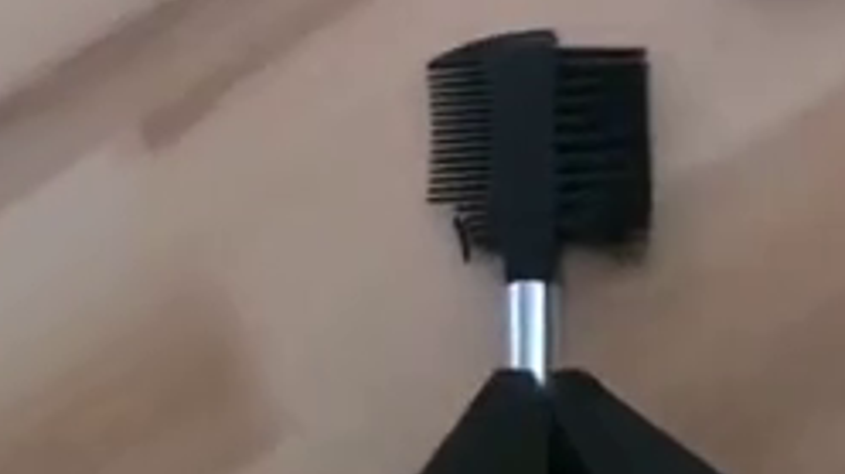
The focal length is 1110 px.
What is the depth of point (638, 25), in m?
0.12
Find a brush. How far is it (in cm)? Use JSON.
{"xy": [543, 107], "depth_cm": 11.9}
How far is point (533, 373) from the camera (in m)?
0.10
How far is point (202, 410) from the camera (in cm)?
12.6
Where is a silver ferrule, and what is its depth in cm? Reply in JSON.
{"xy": [533, 298], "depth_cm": 11.7}
